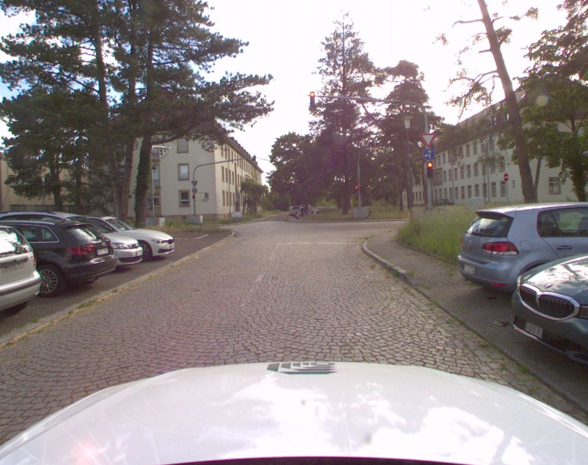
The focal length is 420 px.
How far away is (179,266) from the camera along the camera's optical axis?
12.5m

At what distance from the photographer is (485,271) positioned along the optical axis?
6.23 metres

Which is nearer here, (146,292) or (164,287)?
(146,292)

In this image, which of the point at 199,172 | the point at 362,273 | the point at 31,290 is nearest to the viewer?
the point at 31,290

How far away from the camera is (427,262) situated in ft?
33.1

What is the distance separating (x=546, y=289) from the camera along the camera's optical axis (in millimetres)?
3980

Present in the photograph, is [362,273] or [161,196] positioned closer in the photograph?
[362,273]

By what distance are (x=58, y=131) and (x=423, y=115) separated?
3184 cm

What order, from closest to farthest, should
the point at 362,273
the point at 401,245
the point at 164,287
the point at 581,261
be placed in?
1. the point at 581,261
2. the point at 164,287
3. the point at 362,273
4. the point at 401,245

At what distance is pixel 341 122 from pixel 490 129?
25.7 meters

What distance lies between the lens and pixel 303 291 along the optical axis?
763 centimetres

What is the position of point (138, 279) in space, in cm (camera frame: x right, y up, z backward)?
(-377, -109, -1020)

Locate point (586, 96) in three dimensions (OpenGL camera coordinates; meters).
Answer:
(18.77, 8.60, -26.06)

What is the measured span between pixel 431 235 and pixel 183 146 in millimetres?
47323

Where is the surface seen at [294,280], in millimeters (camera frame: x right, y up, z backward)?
(6, -977, -8819)

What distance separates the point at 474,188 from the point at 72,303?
231ft

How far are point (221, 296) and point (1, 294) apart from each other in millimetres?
3245

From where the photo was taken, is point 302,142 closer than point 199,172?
No

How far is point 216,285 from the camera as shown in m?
8.57

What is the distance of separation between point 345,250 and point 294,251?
1831 mm

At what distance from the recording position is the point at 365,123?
44164mm

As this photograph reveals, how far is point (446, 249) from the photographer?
10.5 m

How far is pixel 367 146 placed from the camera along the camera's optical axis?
42785 millimetres
